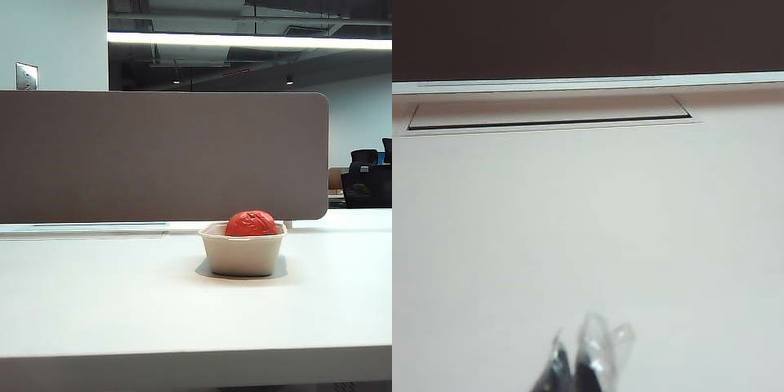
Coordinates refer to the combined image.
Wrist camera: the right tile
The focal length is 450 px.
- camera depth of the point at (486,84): 27.8 in.
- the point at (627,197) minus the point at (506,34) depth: -8.0 in.
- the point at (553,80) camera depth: 27.5 in.
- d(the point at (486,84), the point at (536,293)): 18.3 in.
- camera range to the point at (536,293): 13.0 in.
